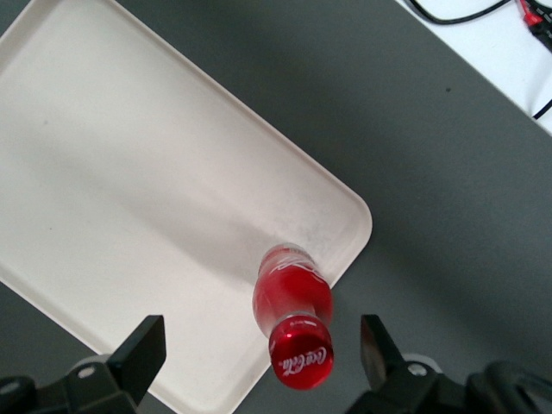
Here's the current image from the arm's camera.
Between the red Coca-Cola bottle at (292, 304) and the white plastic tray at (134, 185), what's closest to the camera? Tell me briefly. That would be the red Coca-Cola bottle.
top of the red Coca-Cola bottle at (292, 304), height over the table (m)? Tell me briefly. Its top is 0.181 meters up.
